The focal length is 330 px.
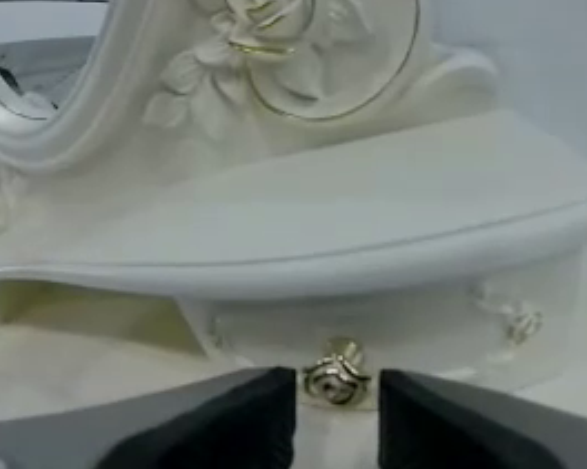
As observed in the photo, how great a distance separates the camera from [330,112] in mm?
198

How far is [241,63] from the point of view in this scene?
0.666 ft

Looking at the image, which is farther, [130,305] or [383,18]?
[130,305]

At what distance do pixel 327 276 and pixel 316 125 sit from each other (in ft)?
0.477

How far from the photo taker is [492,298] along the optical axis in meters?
0.095

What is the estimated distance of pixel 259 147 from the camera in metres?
0.234

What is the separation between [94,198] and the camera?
1.059ft

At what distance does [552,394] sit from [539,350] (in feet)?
0.086

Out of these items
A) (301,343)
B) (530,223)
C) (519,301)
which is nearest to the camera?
(530,223)

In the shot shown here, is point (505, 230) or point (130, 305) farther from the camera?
point (130, 305)

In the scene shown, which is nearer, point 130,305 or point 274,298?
point 274,298

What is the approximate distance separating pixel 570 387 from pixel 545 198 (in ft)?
0.318

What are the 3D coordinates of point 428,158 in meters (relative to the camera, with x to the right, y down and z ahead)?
(0.057, -0.032, 0.133)

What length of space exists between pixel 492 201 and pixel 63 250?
0.229m

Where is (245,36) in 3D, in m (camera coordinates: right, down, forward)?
(-0.031, -0.116, 0.178)

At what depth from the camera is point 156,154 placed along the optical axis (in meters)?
0.270

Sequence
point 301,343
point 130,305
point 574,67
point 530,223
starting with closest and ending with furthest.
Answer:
point 530,223 < point 301,343 < point 574,67 < point 130,305

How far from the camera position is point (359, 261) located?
0.083m

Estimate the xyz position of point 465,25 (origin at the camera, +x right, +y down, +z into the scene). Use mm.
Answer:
(110, -136, 175)

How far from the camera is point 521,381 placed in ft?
0.380

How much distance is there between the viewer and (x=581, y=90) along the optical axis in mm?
162

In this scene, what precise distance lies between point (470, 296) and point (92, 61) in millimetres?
300

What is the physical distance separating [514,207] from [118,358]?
0.273m
